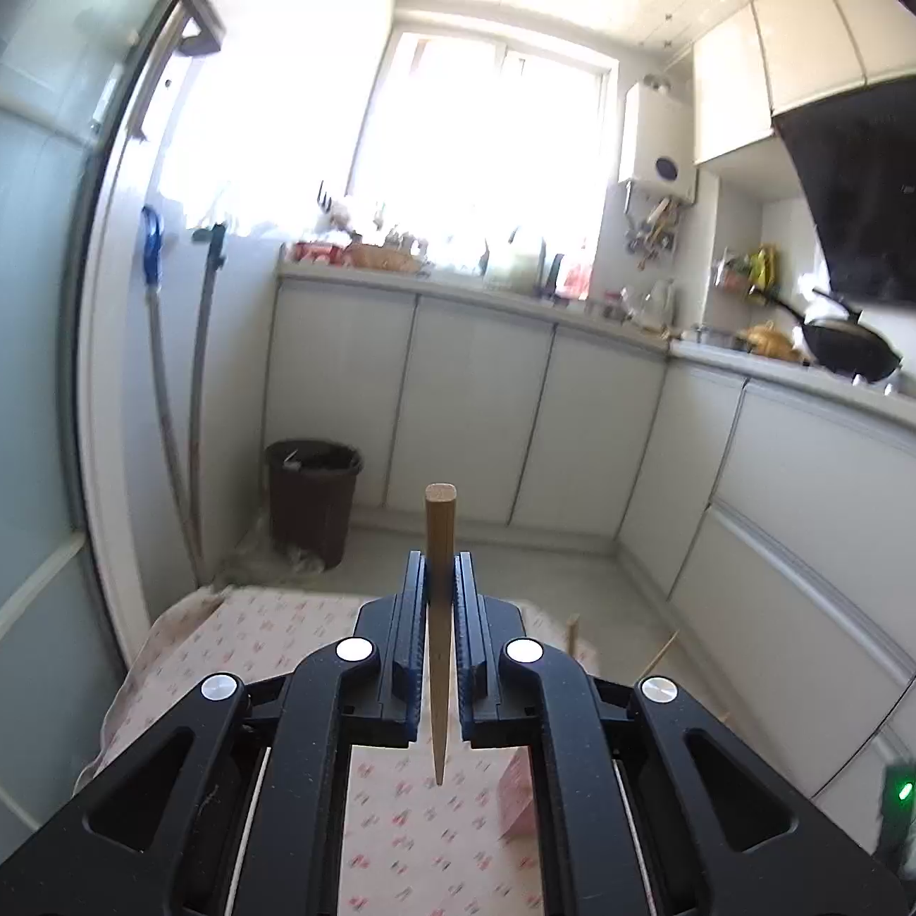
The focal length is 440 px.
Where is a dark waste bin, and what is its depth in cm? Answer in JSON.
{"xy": [311, 472], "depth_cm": 98.9}
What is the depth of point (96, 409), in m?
0.316
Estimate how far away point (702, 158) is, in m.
1.158
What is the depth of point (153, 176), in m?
0.406
